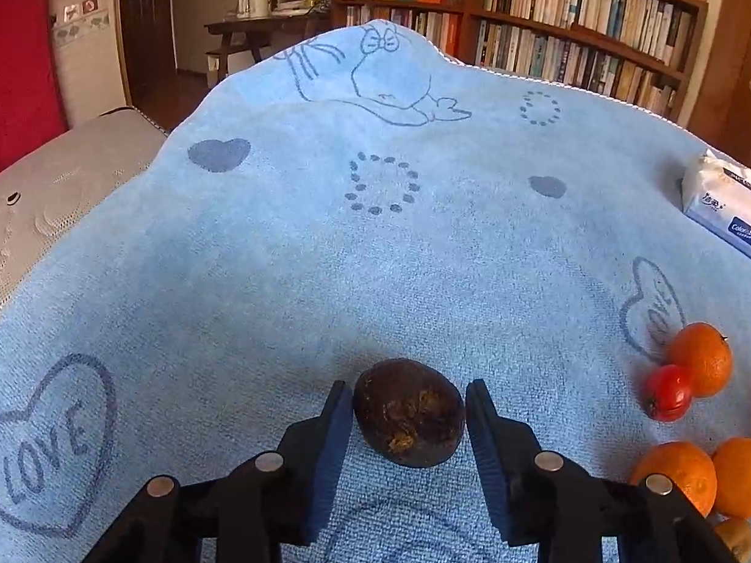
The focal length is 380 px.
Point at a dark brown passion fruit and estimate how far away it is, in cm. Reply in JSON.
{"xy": [409, 412], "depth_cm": 11.1}
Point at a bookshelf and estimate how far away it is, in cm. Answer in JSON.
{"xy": [534, 8], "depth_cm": 98.0}
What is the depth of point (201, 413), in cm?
11.5
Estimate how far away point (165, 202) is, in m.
0.15
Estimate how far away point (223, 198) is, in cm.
16.1
